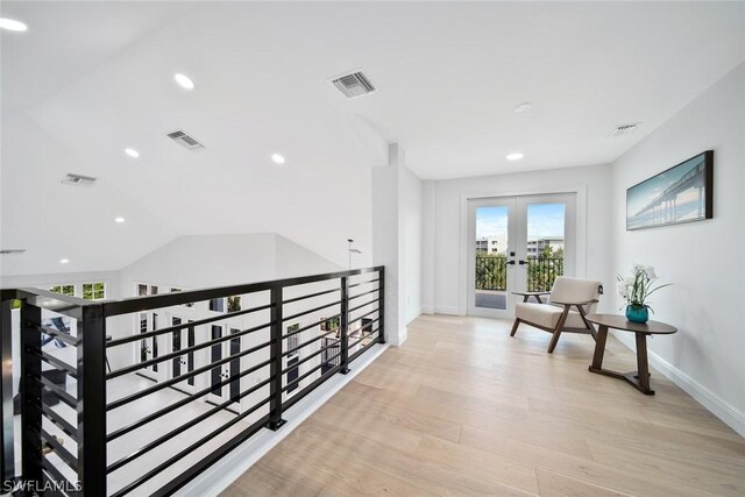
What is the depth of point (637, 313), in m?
2.416
